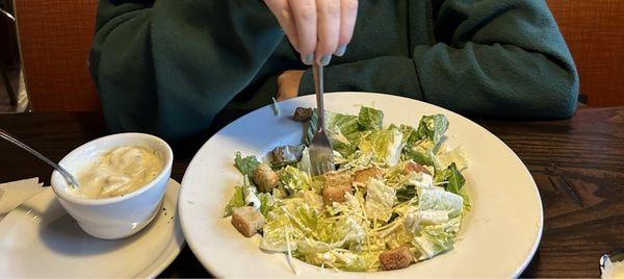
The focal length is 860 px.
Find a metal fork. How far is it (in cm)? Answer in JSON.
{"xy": [320, 136], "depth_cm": 78.3}
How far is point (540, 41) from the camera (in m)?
0.889
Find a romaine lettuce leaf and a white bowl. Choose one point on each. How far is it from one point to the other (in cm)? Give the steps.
Romaine lettuce leaf: at (288, 225), depth ~ 69.0 cm
White bowl: at (113, 207), depth ~ 66.5 cm
Difference in the image plane ~ 13.5 cm
Depth difference = 69.0 - 66.5 = 2.5 cm
Distance = sqrt(difference in the image plane**2 + depth difference**2) = sqrt(13.5**2 + 2.5**2) = 13.7 cm
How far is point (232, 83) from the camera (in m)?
0.830
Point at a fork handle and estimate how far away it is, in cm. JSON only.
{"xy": [318, 95], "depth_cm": 75.2}
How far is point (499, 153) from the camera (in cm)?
75.7
